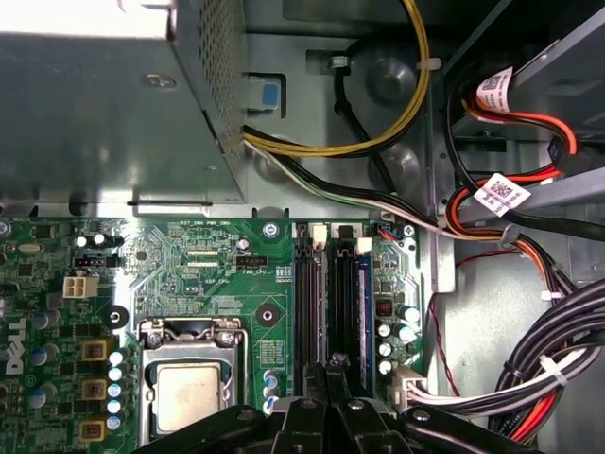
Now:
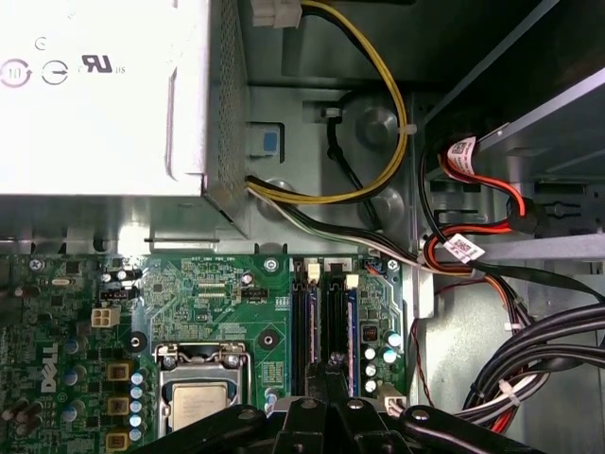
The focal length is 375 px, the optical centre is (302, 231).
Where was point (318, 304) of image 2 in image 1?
[324, 274]
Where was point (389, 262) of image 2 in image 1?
[405, 228]
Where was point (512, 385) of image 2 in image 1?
[556, 361]
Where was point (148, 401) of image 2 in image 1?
[130, 385]
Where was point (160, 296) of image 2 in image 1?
[144, 265]
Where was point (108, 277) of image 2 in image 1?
[83, 241]
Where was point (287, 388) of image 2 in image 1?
[289, 370]
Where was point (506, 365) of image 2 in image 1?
[546, 340]
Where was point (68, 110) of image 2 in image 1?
out of view
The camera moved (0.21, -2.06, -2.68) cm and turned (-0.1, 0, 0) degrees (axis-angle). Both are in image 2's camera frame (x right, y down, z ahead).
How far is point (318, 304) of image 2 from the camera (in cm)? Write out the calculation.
Same point in image 1: (324, 274)
Lens distortion: small
Without the rotation = (324, 274) rotated by (0.1, 0, 0) degrees = (324, 273)
Shift in y = 273 − 304 = -31 px
Pixels from centre = 273 − 231 = 42 px
Depth = (focal length × move down − pixels from centre × move ahead) / shift = (375 × (-2.06) − 42 × (-2.68)) / (-31) = (-772.5 − (-112.56)) / (-31) = -659.94 / (-31) = 21.3 cm
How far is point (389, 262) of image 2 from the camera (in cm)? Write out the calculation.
Same point in image 1: (405, 228)
Lens distortion: small
Without the rotation = (405, 228) rotated by (0.1, 0, 0) degrees = (405, 227)
Shift in y = 227 − 262 = -35 px
Pixels from centre = 227 − 231 = -4 px
Depth = (focal length × move down − pixels from centre × move ahead) / shift = (375 × (-2.06) − (-4) × (-2.68)) / (-35) = (-772.5 − 10.72) / (-35) = -783.22 / (-35) = 22.4 cm
